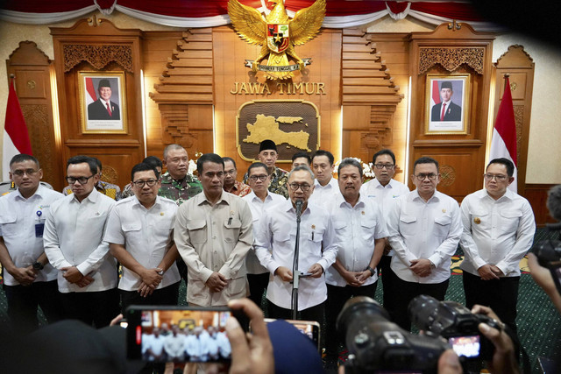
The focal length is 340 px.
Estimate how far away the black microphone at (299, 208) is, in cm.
193.7
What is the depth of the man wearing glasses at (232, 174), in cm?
337.7
